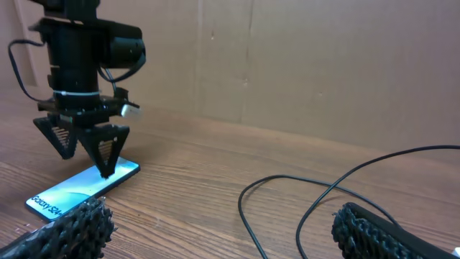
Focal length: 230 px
Give the horizontal offset in the image from the fingertips to the phone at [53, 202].

left 26 cm

How far ahead of the fingertips is the phone, measured along the gripper's pointing direction?

~19 cm

